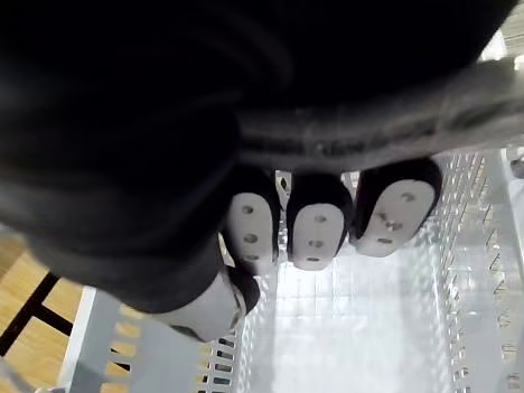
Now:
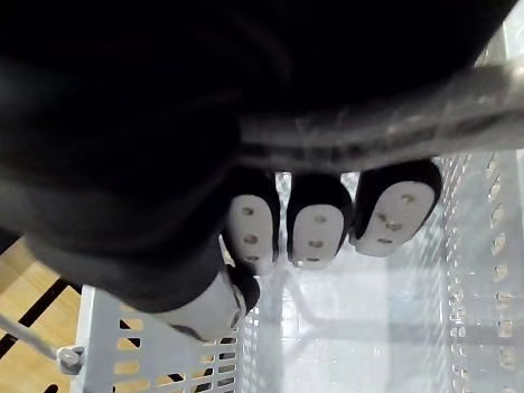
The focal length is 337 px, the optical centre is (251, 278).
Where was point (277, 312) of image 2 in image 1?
[272, 330]
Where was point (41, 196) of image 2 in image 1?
on the gripper
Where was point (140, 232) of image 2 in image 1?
on the gripper
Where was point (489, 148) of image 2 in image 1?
on the gripper
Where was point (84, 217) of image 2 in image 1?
on the gripper
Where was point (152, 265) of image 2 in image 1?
on the gripper
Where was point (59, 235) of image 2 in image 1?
on the gripper
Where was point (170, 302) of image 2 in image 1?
on the gripper
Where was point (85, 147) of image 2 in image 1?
on the gripper
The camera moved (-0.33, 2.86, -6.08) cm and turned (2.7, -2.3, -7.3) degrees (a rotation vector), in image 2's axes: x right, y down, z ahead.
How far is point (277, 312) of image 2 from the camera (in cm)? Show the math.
Match in image 1: (272, 330)
Lens distortion: small
Without the rotation = (272, 330) rotated by (-2.7, 2.3, 7.3) degrees = (278, 350)
Disparity in y = 350 − 312 = 38 px
Pixels from centre = 350 − 278 = 72 px
Depth = (focal length × move down − pixels from centre × move ahead) ÷ disparity = (337 × 2.86 − 72 × (-6.08)) ÷ 38 = (963.82 − (-437.76)) ÷ 38 = 1401.58 ÷ 38 = 36.9 cm
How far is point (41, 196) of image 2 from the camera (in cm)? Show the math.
Match in image 1: it moves with the camera, so can't triangulate
Depth ≈ 5.2 cm
